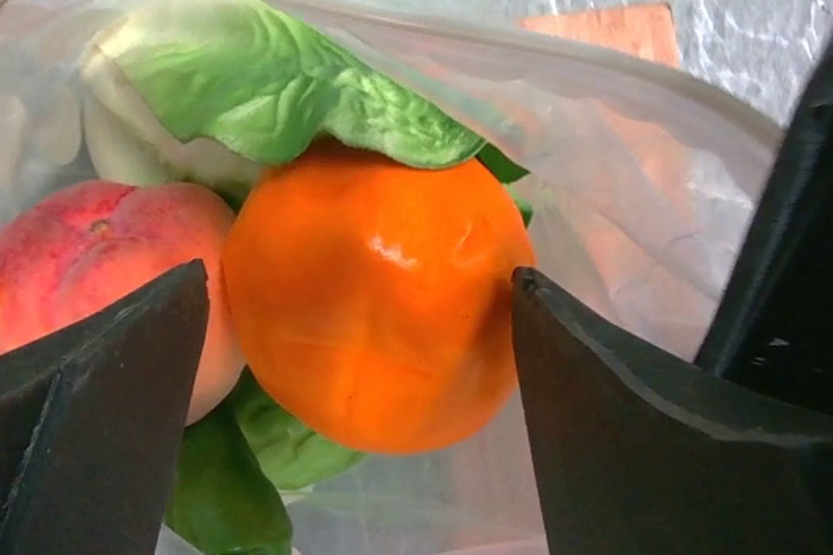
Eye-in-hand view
Give the along-axis distance from the fingertip plane to the orange fruit. 6 mm.
How far is the green pepper near column 226, row 514 from me, looking through this camera? 177 mm.
How far sideways must you move the gripper to be aligned with the orange fruit? Right by 5 mm.
How far should the hand move laterally to line up with the green pepper near column 226, row 514? Left by 34 mm.
